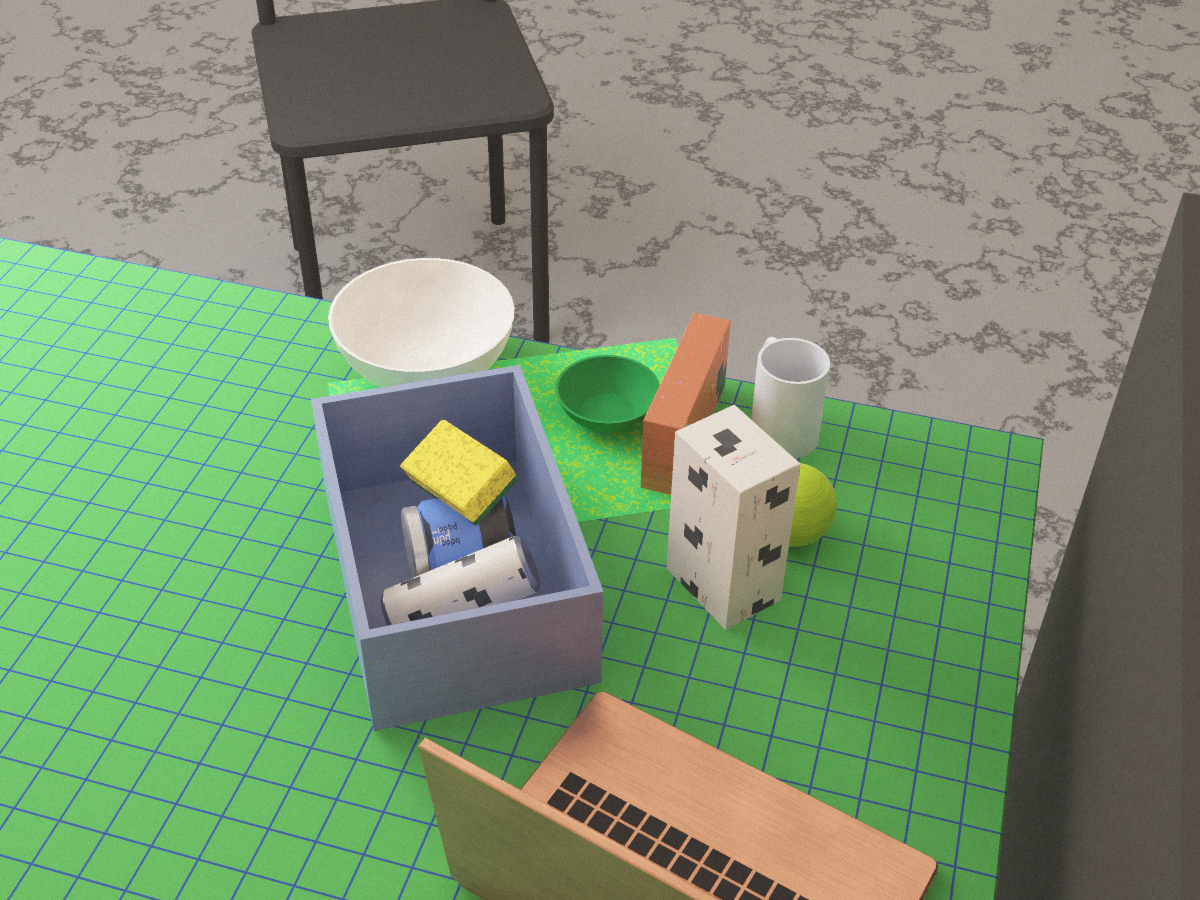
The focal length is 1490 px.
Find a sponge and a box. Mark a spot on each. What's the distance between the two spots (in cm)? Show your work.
Sponge: pixel (460, 471), depth ≈ 133.4 cm
Box: pixel (684, 396), depth ≈ 144.6 cm
Difference in the image plane ≈ 21.9 cm
Depth difference = 144.6 - 133.4 = 11.2 cm
Total distance = sqrt(difference in the image plane^2 + depth difference^2) = sqrt(21.9^2 + 11.2^2) = 24.6 cm
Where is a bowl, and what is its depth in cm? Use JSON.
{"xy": [606, 392], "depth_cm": 158.1}
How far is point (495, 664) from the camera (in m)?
1.25
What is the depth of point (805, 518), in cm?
137.7
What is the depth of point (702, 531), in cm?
131.3
